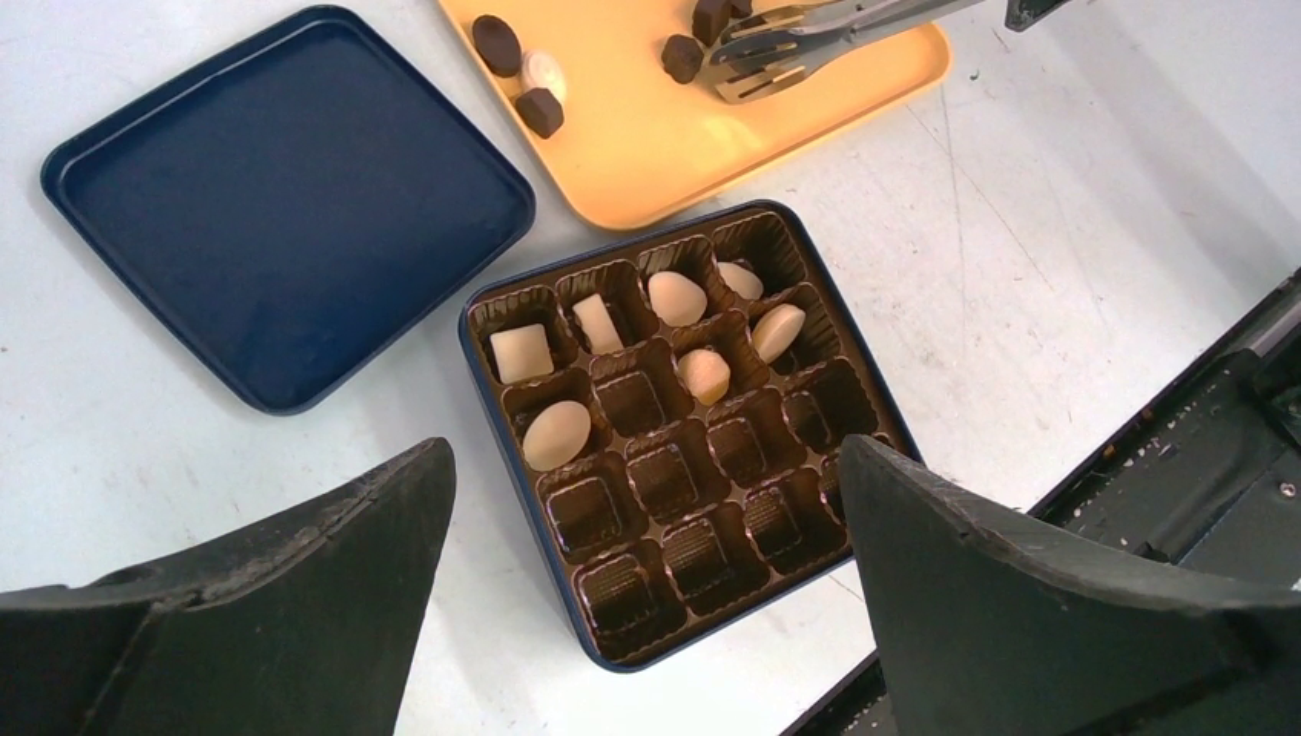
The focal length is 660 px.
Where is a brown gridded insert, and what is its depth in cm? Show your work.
Location: (692, 517)
Edges: (626, 245), (767, 599)
Size in pixels = sqrt((767 - 626)^2 + (599 - 245)^2) = 381 px
True size ≈ 18.2 cm
Distance = focal length * true size / size in pixels = 660 * 18.2 / 381 = 31.5 cm
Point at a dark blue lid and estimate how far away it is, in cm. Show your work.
Location: (290, 198)
Edges: (149, 307), (425, 80)
Size in pixels = sqrt((425 - 149)^2 + (307 - 80)^2) = 357 px
True size ≈ 19.2 cm
Distance = focal length * true size / size in pixels = 660 * 19.2 / 357 = 35.5 cm
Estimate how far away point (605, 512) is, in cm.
32.6
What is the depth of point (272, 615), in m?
0.08
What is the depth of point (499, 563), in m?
0.33
